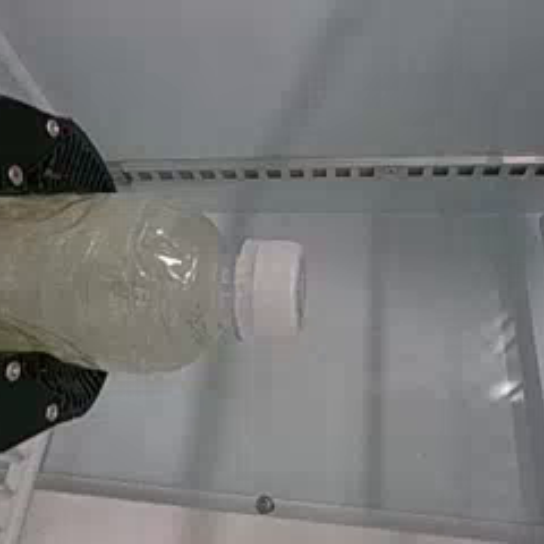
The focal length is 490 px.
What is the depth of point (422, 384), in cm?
27.1
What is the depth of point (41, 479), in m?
0.270
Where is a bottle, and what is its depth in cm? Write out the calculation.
Position in the image: (98, 279)
Edge pixels: (81, 198), (81, 363)
Size in the image = 363 - 198 = 165 px
Actual size ≈ 5.0 cm
Depth = focal length * actual size / size in the image = 490 * 5.0 / 165 = 14.8 cm
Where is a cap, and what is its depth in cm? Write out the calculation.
Position in the image: (270, 275)
Edge pixels: (269, 241), (269, 336)
Size in the image = 336 - 241 = 95 px
Actual size ≈ 2.8 cm
Depth = focal length * actual size / size in the image = 490 * 2.8 / 95 = 14.4 cm
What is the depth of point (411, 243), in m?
0.307
